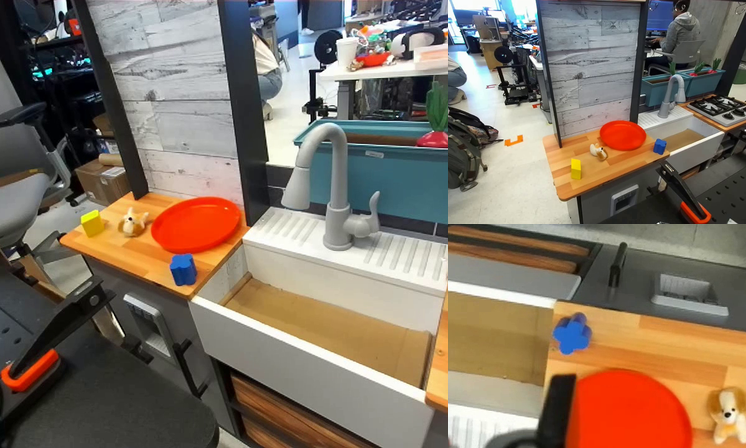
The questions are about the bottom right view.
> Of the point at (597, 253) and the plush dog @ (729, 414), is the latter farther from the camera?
no
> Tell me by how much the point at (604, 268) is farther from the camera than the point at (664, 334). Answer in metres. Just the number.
0.335
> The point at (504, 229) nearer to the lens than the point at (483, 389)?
no
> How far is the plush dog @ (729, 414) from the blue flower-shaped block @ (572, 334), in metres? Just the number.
0.211
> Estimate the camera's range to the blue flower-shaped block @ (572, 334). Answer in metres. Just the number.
0.652
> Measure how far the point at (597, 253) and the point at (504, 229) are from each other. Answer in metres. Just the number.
0.239
